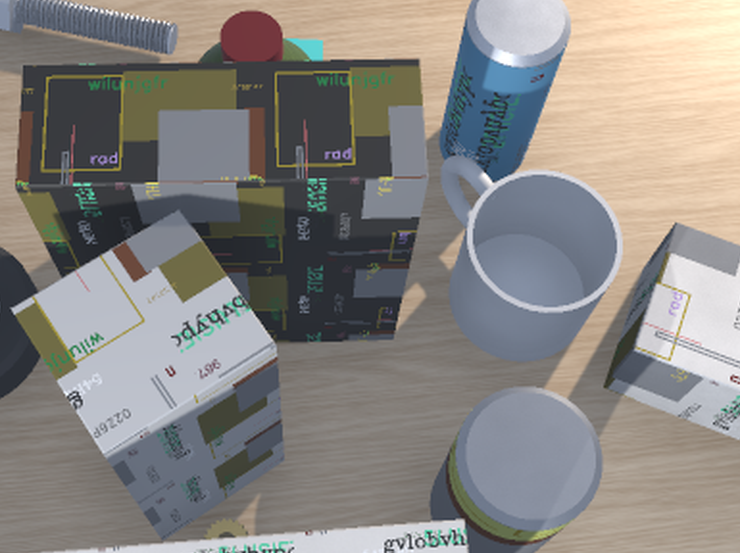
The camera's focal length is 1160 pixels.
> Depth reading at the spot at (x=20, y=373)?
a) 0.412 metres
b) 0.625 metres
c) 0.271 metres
b)
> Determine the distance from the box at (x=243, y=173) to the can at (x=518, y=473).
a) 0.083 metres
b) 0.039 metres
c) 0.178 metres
c)
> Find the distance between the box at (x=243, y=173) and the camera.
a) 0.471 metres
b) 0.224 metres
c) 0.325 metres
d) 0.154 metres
a)
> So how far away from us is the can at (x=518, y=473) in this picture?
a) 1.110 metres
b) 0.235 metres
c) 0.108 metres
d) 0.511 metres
d)
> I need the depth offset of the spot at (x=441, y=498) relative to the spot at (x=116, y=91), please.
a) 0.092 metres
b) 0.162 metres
a)
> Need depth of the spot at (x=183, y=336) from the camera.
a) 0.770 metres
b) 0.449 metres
b)
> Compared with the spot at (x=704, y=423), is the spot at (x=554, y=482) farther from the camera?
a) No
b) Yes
a)
